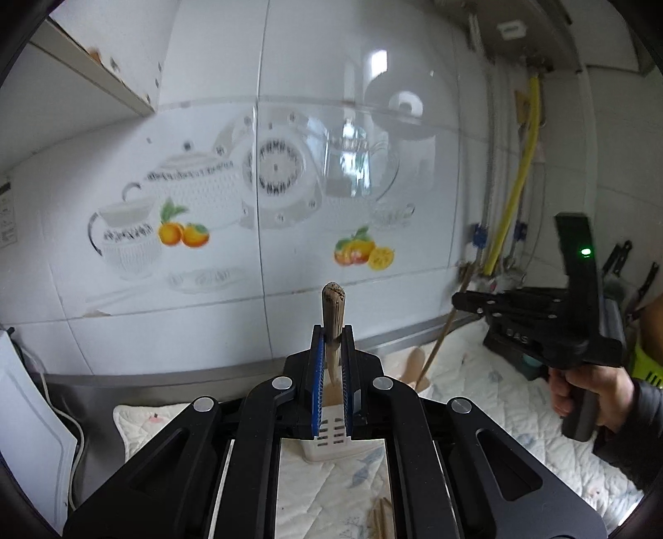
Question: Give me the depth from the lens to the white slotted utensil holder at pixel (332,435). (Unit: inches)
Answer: 10.8 in

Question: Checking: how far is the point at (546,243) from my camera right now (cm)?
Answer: 48.5 cm

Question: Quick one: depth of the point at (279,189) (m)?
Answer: 0.289 m

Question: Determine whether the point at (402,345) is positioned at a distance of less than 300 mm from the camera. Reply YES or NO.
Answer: NO

